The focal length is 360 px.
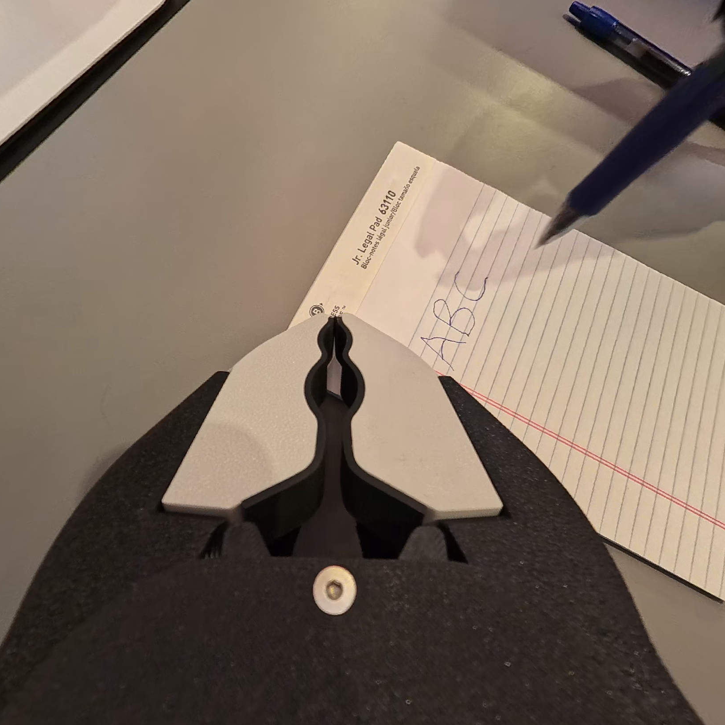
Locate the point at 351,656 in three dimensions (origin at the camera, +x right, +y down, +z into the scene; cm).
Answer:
(-0.2, 3.5, 4.6)

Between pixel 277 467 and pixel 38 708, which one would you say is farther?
pixel 277 467

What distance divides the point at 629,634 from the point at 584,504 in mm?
112

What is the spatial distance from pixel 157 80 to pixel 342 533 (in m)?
0.223

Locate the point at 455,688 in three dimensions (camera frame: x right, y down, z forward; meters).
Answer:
(0.010, 0.037, 0.045)

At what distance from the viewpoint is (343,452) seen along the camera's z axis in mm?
79

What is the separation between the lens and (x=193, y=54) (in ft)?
0.546

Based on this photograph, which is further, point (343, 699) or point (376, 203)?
point (376, 203)

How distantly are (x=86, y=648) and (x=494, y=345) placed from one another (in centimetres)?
15.5

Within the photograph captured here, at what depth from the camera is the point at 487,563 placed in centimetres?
6.0

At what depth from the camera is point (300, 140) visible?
0.547ft

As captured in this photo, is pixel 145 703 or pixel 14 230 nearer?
pixel 145 703

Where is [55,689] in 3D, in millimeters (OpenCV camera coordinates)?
(-35, 37, 40)

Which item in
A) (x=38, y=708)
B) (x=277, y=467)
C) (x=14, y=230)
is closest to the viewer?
(x=38, y=708)

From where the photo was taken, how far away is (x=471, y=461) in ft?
0.251

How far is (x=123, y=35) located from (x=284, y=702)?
255 mm

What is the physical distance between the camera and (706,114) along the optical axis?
0.091 meters

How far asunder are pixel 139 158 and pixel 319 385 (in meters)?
0.143

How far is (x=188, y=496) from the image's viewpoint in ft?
0.211

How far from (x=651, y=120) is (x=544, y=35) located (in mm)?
182

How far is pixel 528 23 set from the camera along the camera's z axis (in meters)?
0.212

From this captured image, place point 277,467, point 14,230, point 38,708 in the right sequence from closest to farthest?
point 38,708 → point 277,467 → point 14,230

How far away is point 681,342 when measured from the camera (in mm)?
179
